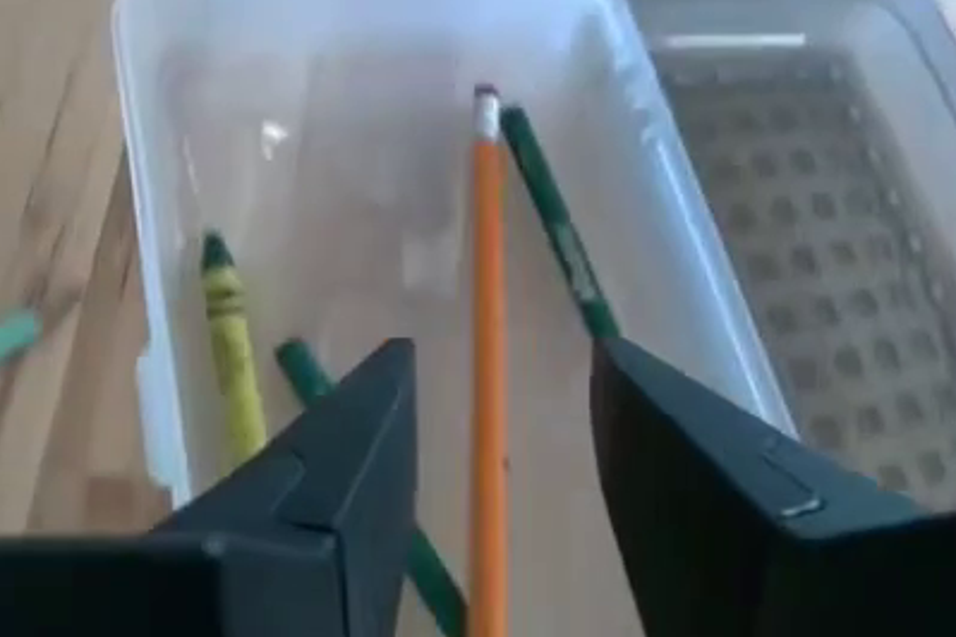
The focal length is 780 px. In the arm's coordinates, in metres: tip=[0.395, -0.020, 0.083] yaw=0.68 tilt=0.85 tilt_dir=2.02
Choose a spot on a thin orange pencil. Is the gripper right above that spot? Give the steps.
Thin orange pencil: pixel (487, 353)
Where the gripper would land: (383, 467)
Error right in the image ≈ 0.025 m
Error up in the image ≈ 0.028 m
Image right, in the arm's axes = (cos(yaw), sin(yaw)) = (cos(0.68), sin(0.68)) = (0.778, 0.629)
Image up, in the arm's axes = (-sin(yaw), cos(yaw)) = (-0.629, 0.778)
Move = error right × image right + error up × image up = 0.025 × (0.778, 0.629) + 0.028 × (-0.629, 0.778) = (0.002, 0.038) m
Target = tip + move = (0.395, -0.020) + (0.002, 0.038) = (0.397, 0.018) m
Length of the move = √(0.002² + 0.038²) = 0.038 m
Lined up (within 0.02 m)? 0.038 ≥ 0.02, so no
